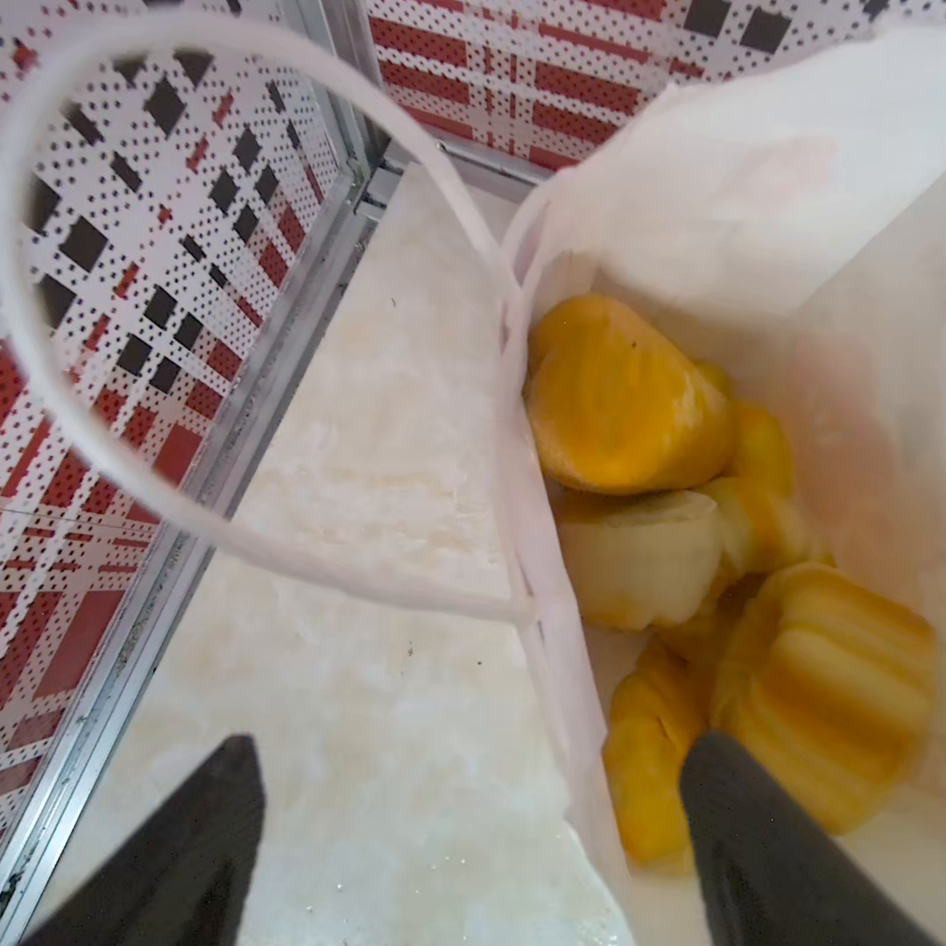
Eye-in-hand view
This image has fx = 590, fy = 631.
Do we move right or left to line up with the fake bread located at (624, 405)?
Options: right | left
right

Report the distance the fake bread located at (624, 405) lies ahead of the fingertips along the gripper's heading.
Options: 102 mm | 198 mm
102 mm

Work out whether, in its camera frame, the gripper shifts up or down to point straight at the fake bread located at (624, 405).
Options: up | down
up

